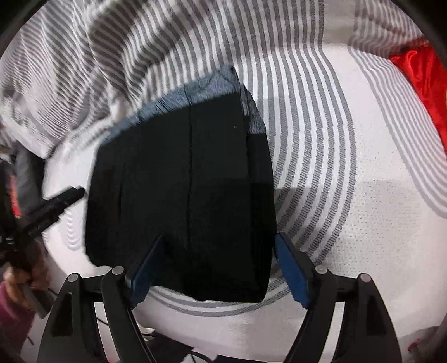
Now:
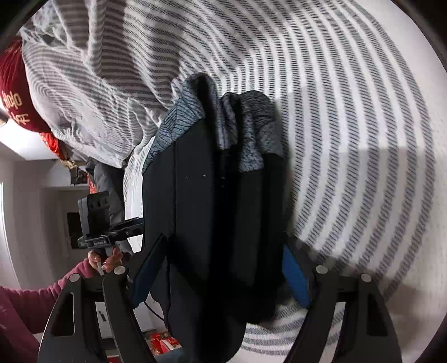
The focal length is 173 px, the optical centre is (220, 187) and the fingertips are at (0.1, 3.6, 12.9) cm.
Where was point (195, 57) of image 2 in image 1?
[187, 52]
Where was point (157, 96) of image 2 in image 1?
[129, 76]
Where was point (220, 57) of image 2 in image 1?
[210, 60]
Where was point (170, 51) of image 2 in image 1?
[169, 39]
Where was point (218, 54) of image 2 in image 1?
[209, 57]
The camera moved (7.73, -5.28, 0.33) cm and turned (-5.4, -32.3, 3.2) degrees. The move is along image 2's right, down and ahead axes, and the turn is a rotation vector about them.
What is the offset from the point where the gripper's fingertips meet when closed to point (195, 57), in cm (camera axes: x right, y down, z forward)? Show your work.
Same point in image 1: (187, 52)
Lens distortion: too large to triangulate
Estimated depth ≈ 17.1 cm
Right of the camera ≈ -3.2 cm
Down from the camera ≈ -16.6 cm
From the fingertips = (right, down, depth) − fingertips = (-3.2, -16.6, 17.1) − (0.1, 3.6, 12.9) = (-3.3, -20.2, 4.2) cm
If I closed now, would that point be between the fingertips? no
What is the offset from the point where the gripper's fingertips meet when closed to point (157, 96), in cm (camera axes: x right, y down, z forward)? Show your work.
Same point in image 1: (129, 76)
Lens distortion: too large to triangulate
Estimated depth ≈ 25.2 cm
Right of the camera ≈ -10.8 cm
Down from the camera ≈ -15.6 cm
From the fingertips = (right, down, depth) − fingertips = (-10.8, -15.6, 25.2) − (0.1, 3.6, 12.9) = (-10.9, -19.2, 12.3) cm
If I closed now, would that point be between the fingertips? no
